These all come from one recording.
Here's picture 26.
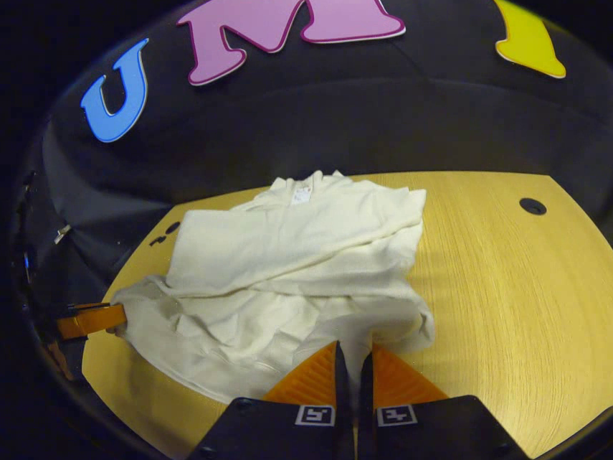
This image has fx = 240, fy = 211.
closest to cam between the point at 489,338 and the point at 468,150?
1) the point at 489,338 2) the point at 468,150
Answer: 1
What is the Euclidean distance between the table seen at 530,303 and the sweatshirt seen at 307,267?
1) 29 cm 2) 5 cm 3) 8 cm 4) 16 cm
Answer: 1
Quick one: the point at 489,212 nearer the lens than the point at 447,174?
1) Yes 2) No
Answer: 1
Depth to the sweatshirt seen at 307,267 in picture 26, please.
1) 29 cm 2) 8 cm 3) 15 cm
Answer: 1
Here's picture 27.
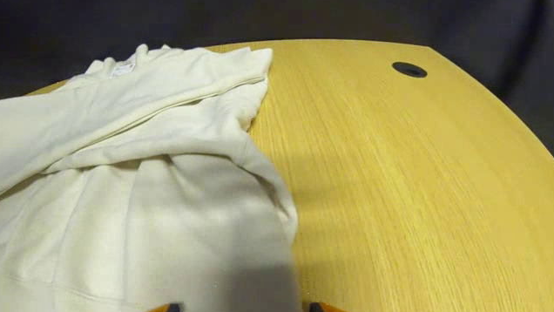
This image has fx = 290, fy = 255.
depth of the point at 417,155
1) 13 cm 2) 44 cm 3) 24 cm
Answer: 3
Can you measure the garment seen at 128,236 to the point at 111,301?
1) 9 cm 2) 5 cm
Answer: 2
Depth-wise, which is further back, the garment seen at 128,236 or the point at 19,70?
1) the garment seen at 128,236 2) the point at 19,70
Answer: 2
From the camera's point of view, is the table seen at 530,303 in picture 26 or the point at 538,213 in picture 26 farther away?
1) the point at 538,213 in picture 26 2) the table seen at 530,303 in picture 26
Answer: 1
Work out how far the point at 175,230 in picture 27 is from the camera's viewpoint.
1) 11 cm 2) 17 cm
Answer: 2
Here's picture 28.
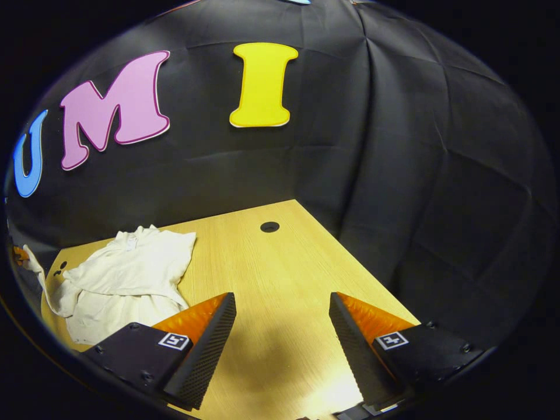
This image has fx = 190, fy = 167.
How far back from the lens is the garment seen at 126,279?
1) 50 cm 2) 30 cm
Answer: 2
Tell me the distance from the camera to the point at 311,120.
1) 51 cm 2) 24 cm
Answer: 1
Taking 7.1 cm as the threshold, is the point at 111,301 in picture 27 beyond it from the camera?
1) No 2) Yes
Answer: 2
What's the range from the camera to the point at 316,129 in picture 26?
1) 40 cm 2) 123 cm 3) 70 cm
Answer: 1
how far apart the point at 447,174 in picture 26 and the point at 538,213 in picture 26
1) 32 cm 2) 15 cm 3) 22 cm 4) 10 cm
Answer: 3
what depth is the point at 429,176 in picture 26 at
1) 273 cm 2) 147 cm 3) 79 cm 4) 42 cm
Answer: 4
